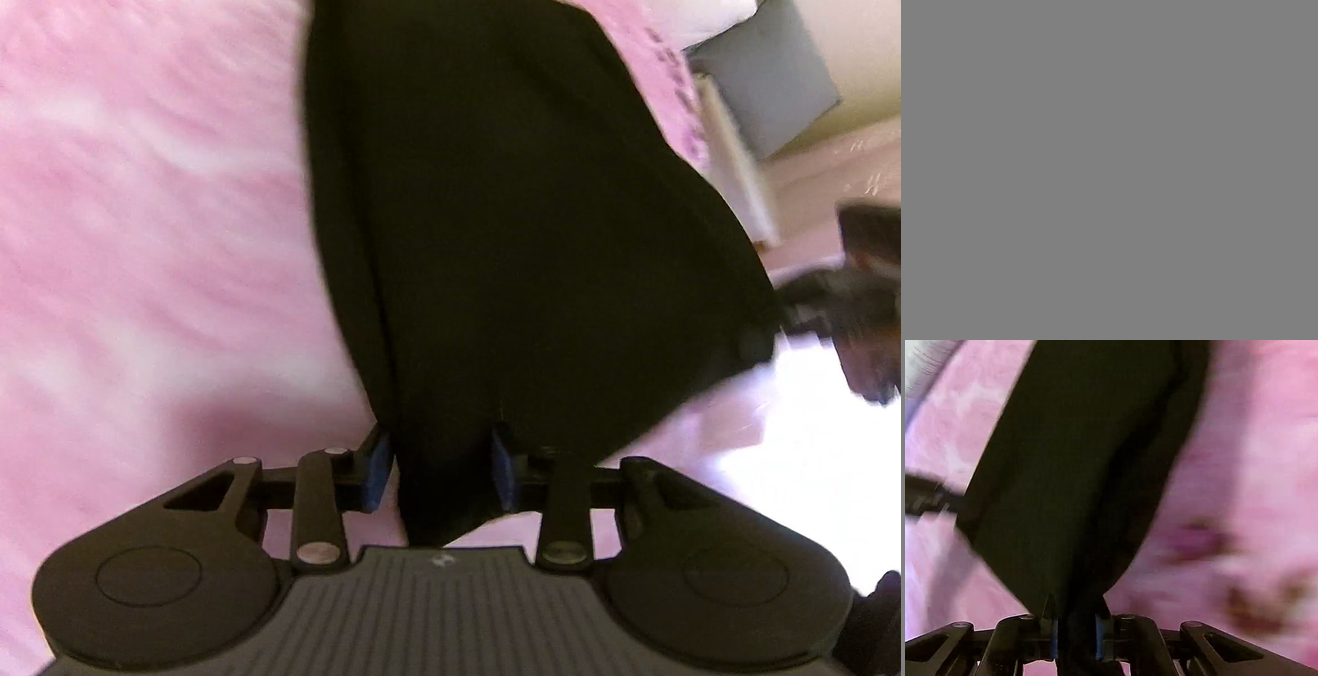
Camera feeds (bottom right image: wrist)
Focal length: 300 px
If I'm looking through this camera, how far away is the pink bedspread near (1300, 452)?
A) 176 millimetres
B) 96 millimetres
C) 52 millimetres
A)
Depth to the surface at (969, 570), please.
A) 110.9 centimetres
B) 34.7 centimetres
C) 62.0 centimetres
B)
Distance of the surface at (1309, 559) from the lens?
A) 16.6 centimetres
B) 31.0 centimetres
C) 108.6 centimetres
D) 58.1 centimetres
A)
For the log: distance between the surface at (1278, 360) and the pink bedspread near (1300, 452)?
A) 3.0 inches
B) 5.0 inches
A)
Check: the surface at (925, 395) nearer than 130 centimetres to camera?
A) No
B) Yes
B)
